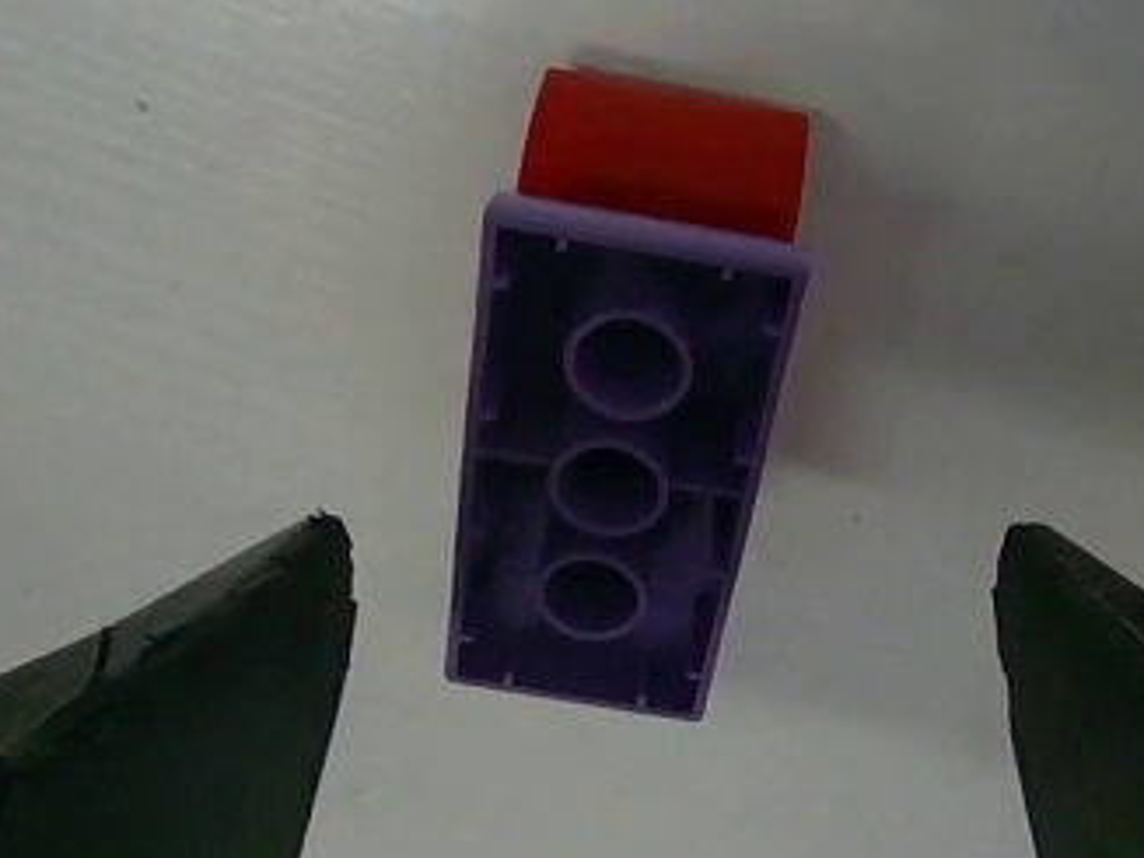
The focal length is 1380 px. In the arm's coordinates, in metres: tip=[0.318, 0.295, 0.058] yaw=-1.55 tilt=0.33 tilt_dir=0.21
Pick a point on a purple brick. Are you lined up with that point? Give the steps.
Purple brick: at (613, 453)
Where the gripper would land: (668, 542)
Offset right in the image: about -0.006 m
Offset up in the image: about 0.011 m
Image right, in the arm's axes = (cos(yaw), sin(yaw)) = (cos(-1.55), sin(-1.55)) = (0.021, -1.000)
Image up, in the arm's axes = (-sin(yaw), cos(yaw)) = (1.000, 0.021)
Move = offset right * image right + offset up * image up = -0.006 * (0.021, -1.000) + 0.011 * (1.000, 0.021) = (0.011, 0.006) m
Goal = tip + move = (0.318, 0.295) + (0.011, 0.006) = (0.329, 0.301) m
Length of the move = sqrt(0.011^2 + 0.006^2) = 0.013 m
Lined up (within 0.02 m)? 0.013 < 0.02, so yes
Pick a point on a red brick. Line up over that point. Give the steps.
Red brick: at (669, 152)
Where the gripper would land: (668, 542)
Offset right in the image: about -0.001 m
Offset up in the image: about 0.037 m
Image right, in the arm's axes = (cos(yaw), sin(yaw)) = (cos(-1.55), sin(-1.55)) = (0.021, -1.000)
Image up, in the arm's axes = (-sin(yaw), cos(yaw)) = (1.000, 0.021)
Move = offset right * image right + offset up * image up = -0.001 * (0.021, -1.000) + 0.037 * (1.000, 0.021) = (0.037, 0.002) m
Goal = tip + move = (0.318, 0.295) + (0.037, 0.002) = (0.355, 0.297) m
Length of the move = sqrt(0.037^2 + 0.002^2) = 0.037 m
Lined up to begin with (within 0.02 m)? 0.037 >= 0.02, so no
